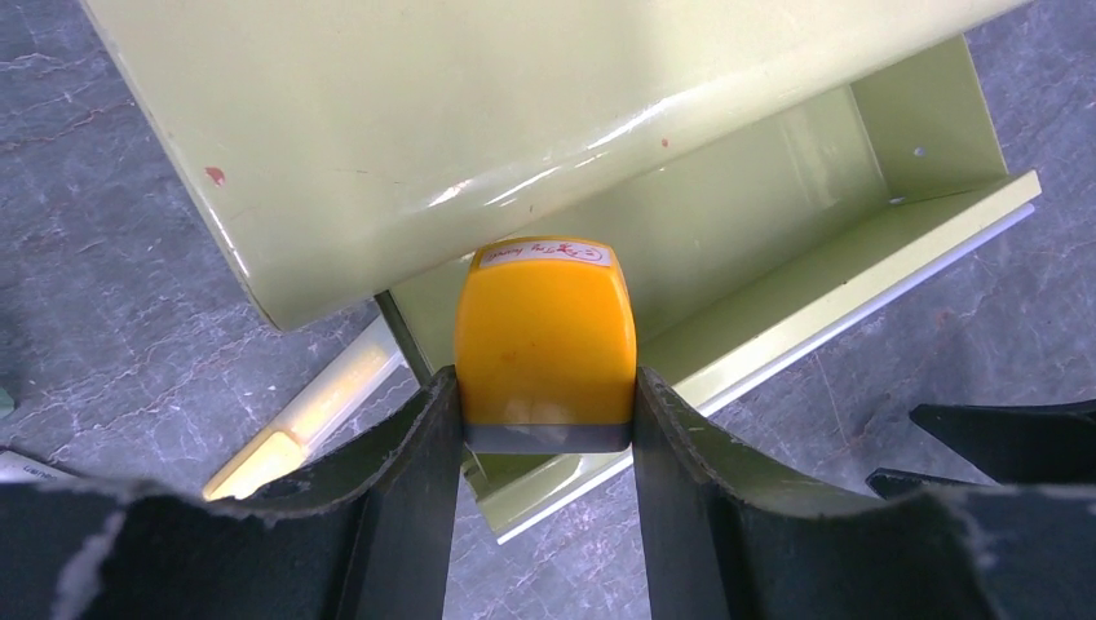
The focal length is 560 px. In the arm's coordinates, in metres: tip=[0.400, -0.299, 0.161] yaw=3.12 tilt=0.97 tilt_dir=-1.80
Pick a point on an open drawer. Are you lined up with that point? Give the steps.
Open drawer: at (725, 258)
Going straight down, the gripper lands at: (549, 381)
Gap right in the picture ≈ 0.101 m
Gap up in the picture ≈ 0.047 m
Picture right, in the arm's axes = (cos(yaw), sin(yaw)) = (cos(3.12), sin(3.12)) = (-1.000, 0.022)
Picture up, in the arm's axes = (-sin(yaw), cos(yaw)) = (-0.022, -1.000)
Move = gap right × picture right + gap up × picture up = 0.101 × (-1.000, 0.022) + 0.047 × (-0.022, -1.000) = (-0.102, -0.045) m
Goal = tip + move = (0.400, -0.299) + (-0.102, -0.045) = (0.298, -0.344) m
Distance to move = √((-0.102)² + (-0.045)²) = 0.111 m
Lined up (within 0.02 m)? 0.111 ≥ 0.02, so no
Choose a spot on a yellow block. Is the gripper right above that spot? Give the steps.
Yellow block: at (546, 342)
Going straight down, the gripper lands at: (549, 381)
Gap right in the picture ≈ -0.006 m
Gap up in the picture ≈ 0.011 m
Picture right, in the arm's axes = (cos(yaw), sin(yaw)) = (cos(3.12), sin(3.12)) = (-1.000, 0.022)
Picture up, in the arm's axes = (-sin(yaw), cos(yaw)) = (-0.022, -1.000)
Move = gap right × picture right + gap up × picture up = -0.006 × (-1.000, 0.022) + 0.011 × (-0.022, -1.000) = (0.006, -0.011) m
Goal = tip + move = (0.400, -0.299) + (0.006, -0.011) = (0.406, -0.310) m
Distance to move = √(0.006² + (-0.011)²) = 0.013 m
Lined up (within 0.02 m)? 0.013 < 0.02, so yes
